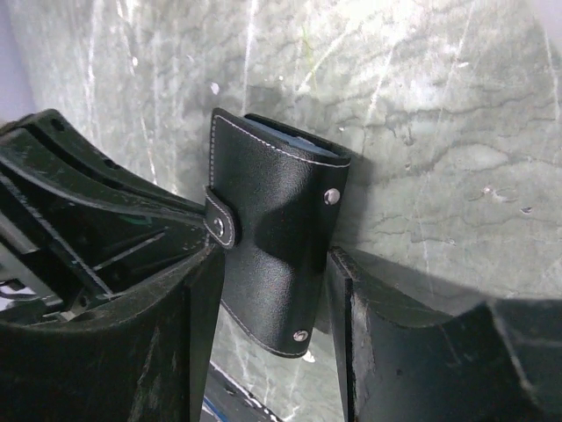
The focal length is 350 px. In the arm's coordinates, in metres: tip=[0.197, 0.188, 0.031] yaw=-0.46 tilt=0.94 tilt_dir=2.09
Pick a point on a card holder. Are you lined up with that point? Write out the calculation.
Card holder: at (281, 202)
Spot straight below the gripper: (280, 247)
Gap right in the image ~ 0.004 m
Gap up in the image ~ 0.023 m
Image right, in the arm's axes = (cos(yaw), sin(yaw)) = (cos(-0.46), sin(-0.46)) = (0.896, -0.444)
Image up, in the arm's axes = (-sin(yaw), cos(yaw)) = (0.444, 0.896)
Move = gap right * image right + gap up * image up = 0.004 * (0.896, -0.444) + 0.023 * (0.444, 0.896) = (0.014, 0.019) m
Goal = tip + move = (0.197, 0.188) + (0.014, 0.019) = (0.211, 0.207) m
Length of the move = sqrt(0.014**2 + 0.019**2) = 0.024 m
Lined up (within 0.02 m)? 0.024 >= 0.02, so no
